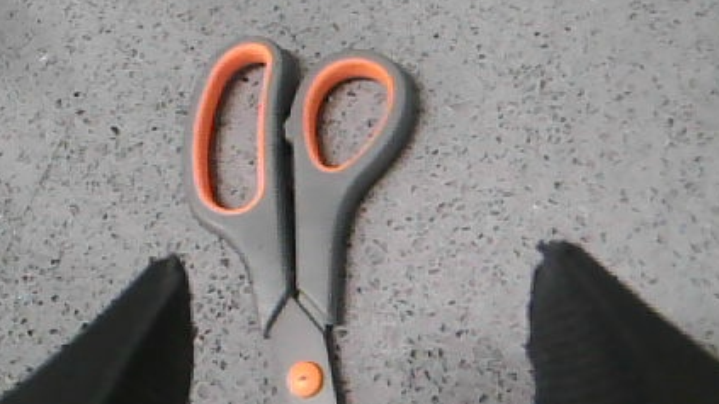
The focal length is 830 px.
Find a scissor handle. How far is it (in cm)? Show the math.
Pixel: (255, 226)
Opposite edges: (187, 183), (286, 186)
Apparent size = √((286 - 187)² + (186 - 183)²) = 99 px
Real size ≈ 3.3 cm
Depth = focal length × real size / apparent size = 830 × 3.3 / 99 = 27.7 cm
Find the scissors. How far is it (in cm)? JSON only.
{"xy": [289, 231], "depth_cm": 25.8}
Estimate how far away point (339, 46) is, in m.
0.30
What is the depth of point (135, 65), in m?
0.31
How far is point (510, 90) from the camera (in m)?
0.28
